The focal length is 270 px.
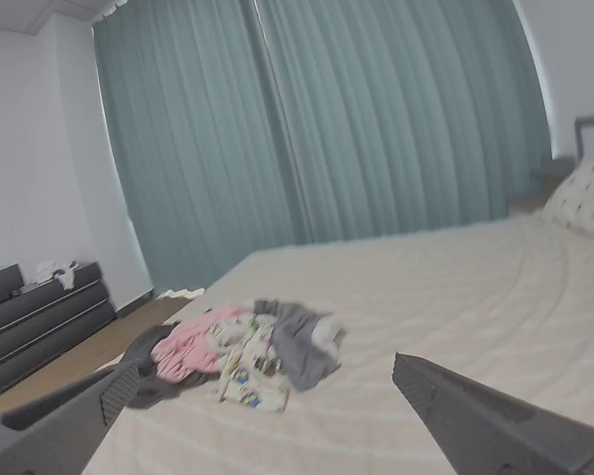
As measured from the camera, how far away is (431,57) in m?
1.38

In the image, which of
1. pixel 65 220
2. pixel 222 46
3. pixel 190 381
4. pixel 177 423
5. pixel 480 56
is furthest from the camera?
pixel 65 220

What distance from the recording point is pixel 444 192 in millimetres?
1588

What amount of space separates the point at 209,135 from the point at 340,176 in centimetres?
99.5

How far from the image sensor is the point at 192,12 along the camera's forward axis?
160.5 centimetres

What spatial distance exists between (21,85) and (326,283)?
2938mm

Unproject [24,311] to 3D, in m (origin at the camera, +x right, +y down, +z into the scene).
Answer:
(-1.804, 0.529, 1.249)

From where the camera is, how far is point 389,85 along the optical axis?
149.4 centimetres

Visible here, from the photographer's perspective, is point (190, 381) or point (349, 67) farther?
point (349, 67)

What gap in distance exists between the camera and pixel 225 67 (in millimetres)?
1686

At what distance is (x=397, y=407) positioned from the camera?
1.434 feet

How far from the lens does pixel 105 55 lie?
6.127 feet

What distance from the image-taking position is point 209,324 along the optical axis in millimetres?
687

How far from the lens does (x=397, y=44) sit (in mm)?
1405

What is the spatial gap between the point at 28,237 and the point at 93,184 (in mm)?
715

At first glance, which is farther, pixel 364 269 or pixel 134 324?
pixel 134 324

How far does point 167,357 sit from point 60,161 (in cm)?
223.1

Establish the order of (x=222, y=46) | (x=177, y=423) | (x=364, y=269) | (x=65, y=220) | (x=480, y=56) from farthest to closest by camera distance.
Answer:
1. (x=65, y=220)
2. (x=222, y=46)
3. (x=480, y=56)
4. (x=364, y=269)
5. (x=177, y=423)

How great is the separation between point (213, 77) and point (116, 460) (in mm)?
2113

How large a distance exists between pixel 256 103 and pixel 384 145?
881 millimetres

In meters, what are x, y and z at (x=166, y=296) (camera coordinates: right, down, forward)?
(-1.268, 0.589, 2.451)

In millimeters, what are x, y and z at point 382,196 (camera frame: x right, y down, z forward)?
(538, -253, 1693)

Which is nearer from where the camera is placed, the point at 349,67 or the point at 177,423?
the point at 177,423
